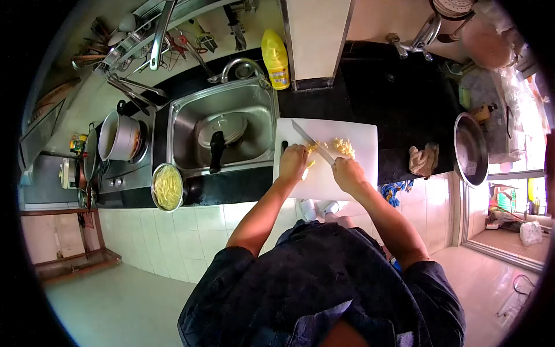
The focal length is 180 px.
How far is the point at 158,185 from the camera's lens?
1.897 ft

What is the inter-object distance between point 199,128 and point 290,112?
0.47 meters

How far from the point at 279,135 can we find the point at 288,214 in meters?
0.79

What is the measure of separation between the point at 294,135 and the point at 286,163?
142 millimetres

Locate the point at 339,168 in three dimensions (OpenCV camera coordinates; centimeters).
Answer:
(12.9, -1.3, 43.9)

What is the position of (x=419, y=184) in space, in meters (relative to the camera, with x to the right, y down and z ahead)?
(1.083, 0.091, 1.167)

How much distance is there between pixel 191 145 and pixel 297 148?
581mm

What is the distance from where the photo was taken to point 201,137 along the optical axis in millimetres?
735

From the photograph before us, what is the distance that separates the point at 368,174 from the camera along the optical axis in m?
0.56

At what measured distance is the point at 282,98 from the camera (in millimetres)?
643

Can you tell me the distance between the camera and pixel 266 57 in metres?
0.45

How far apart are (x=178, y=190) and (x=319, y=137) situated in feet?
1.79

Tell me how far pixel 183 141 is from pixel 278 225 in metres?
0.73

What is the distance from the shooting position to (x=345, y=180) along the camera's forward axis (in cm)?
41.3

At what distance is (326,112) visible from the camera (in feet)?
2.15

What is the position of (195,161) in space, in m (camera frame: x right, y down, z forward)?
(-0.465, -0.060, 0.803)

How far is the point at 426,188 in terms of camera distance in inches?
45.24

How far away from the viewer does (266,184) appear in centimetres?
59.9
